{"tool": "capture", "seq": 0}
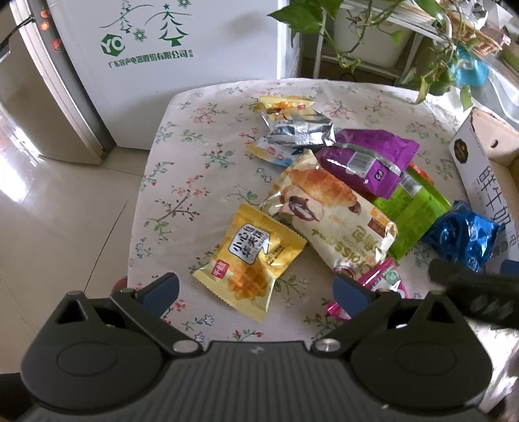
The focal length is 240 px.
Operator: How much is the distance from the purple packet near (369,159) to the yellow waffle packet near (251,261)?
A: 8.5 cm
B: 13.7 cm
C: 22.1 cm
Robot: B: 13.7 cm
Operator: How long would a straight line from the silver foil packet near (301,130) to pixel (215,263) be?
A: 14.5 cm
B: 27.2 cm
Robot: A: 14.5 cm
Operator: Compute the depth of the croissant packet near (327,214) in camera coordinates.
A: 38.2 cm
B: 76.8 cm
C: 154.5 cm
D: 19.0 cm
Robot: D: 19.0 cm
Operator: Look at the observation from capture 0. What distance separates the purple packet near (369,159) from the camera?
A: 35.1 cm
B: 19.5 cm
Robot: B: 19.5 cm
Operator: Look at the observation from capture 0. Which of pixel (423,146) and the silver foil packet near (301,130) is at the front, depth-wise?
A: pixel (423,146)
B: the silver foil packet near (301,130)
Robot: B: the silver foil packet near (301,130)
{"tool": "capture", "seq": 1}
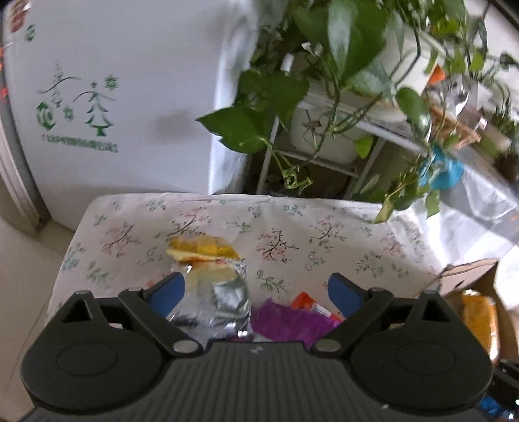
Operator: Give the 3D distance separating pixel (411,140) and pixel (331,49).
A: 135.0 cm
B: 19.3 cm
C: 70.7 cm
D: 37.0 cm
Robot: B: 19.3 cm
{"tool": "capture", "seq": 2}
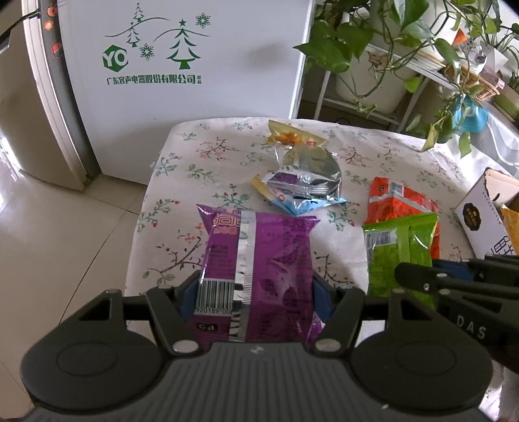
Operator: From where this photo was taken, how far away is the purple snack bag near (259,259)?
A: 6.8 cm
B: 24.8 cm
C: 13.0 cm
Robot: C: 13.0 cm
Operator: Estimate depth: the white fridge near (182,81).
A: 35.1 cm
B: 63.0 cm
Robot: A: 35.1 cm
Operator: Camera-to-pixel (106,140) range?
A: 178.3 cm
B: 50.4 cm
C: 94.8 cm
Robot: B: 50.4 cm
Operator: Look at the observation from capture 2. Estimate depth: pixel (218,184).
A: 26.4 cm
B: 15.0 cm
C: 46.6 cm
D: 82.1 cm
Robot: A: 26.4 cm
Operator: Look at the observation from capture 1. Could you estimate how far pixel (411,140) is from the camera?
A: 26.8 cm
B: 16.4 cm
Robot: A: 26.8 cm
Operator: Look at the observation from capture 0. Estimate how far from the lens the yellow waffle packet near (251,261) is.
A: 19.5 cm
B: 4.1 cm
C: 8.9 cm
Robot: A: 19.5 cm
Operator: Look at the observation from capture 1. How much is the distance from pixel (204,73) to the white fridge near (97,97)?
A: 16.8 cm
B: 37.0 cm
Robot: A: 16.8 cm
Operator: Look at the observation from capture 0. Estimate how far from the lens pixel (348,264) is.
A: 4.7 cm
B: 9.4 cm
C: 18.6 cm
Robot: C: 18.6 cm
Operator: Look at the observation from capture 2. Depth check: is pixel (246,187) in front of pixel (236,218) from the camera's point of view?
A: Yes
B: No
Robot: B: No
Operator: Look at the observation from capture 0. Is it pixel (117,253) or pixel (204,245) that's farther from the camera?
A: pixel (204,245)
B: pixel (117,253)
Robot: B: pixel (117,253)
